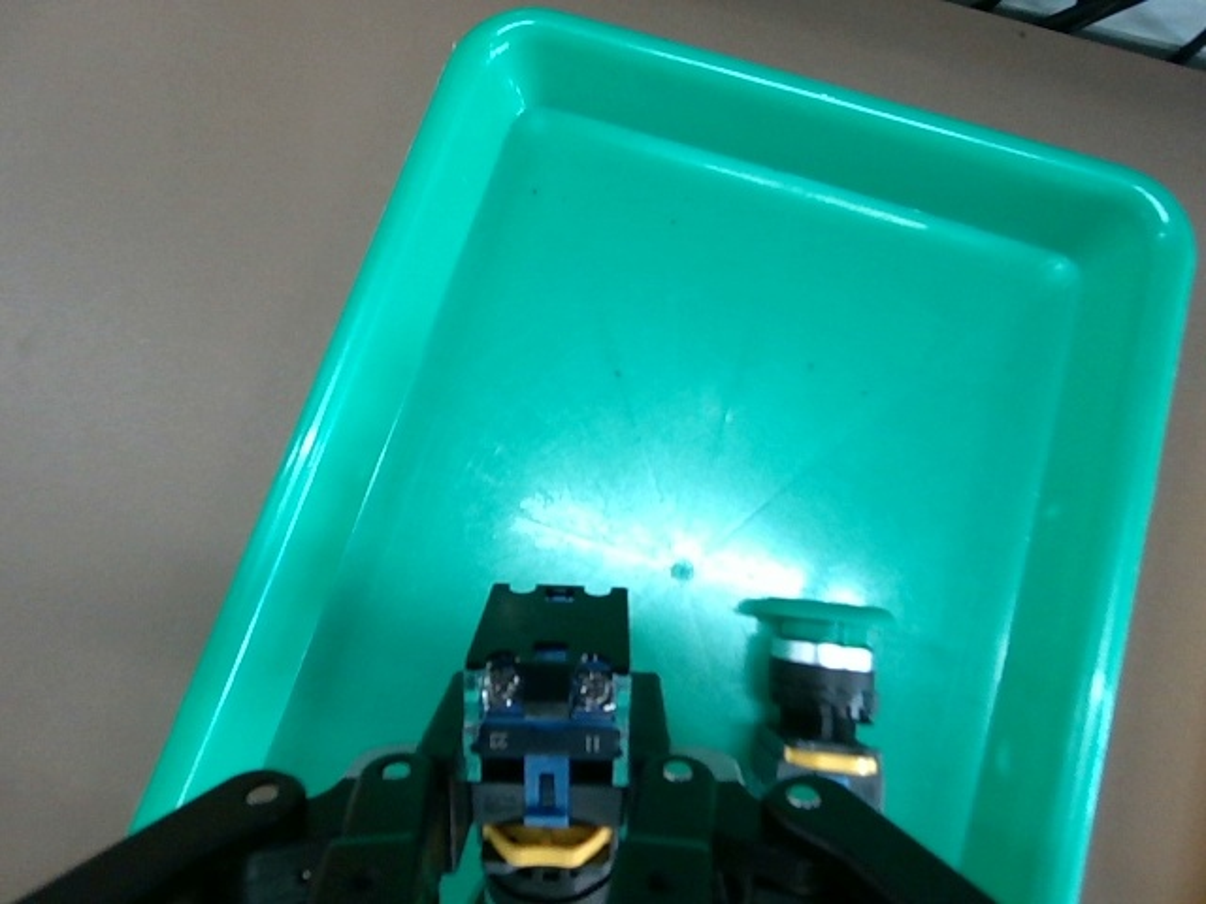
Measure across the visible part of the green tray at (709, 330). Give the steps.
Physical size ~ 25.4 cm
Opposite edges: (304, 411), (1138, 564)
Size in the image = sqrt((1138 - 304)**2 + (564 - 411)**2) = 848 px
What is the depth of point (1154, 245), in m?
0.235
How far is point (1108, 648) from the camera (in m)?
0.208
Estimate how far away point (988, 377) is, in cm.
24.7
